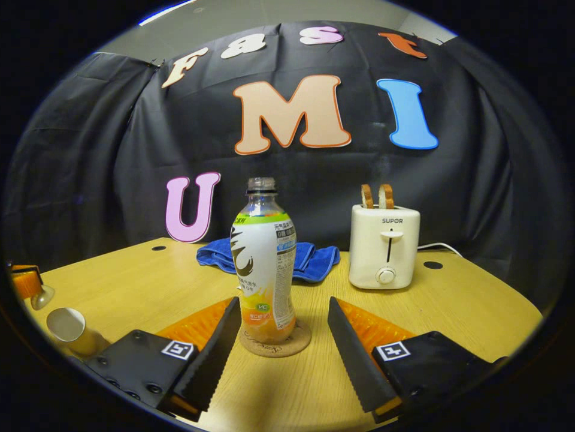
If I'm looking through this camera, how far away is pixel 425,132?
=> 15.1 inches.
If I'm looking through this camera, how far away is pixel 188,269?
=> 15.3 inches.
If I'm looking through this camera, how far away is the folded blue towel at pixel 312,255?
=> 17.8 inches.
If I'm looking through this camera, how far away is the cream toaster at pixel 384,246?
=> 10.5 inches.
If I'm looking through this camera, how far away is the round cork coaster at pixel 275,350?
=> 6.3 inches.
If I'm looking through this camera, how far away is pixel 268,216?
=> 6.0 inches.
